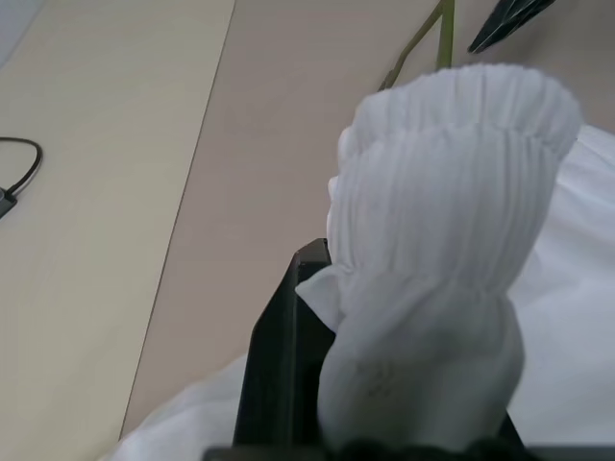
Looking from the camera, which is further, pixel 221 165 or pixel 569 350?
pixel 221 165

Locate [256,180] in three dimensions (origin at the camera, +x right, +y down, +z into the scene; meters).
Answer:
(-0.046, -0.046, 0.334)

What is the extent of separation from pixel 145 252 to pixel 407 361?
312 mm

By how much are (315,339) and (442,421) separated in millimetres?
26

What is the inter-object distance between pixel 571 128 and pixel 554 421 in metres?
0.15

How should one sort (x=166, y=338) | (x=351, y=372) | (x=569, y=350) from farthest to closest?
(x=166, y=338) → (x=569, y=350) → (x=351, y=372)

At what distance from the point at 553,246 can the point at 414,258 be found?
0.543ft

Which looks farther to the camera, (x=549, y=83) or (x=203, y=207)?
(x=203, y=207)

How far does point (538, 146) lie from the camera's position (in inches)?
3.03

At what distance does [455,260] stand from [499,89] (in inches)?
1.47

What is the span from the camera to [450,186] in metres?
0.07

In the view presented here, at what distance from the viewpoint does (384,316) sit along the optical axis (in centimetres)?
6.9

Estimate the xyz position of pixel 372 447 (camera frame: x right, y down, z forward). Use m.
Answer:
(0.009, 0.032, 0.056)

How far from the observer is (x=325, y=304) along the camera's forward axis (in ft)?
0.25

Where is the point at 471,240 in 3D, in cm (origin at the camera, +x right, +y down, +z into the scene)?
(3.1, 0.2, 7.2)

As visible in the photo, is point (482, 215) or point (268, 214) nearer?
point (482, 215)

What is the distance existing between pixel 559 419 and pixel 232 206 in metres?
0.26

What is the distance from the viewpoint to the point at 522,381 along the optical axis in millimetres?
176

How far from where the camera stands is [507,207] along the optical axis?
0.07 metres

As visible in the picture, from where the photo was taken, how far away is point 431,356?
66 millimetres

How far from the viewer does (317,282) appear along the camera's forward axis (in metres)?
0.08

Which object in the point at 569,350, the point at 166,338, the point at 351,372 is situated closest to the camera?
the point at 351,372

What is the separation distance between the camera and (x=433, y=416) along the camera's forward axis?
63 millimetres
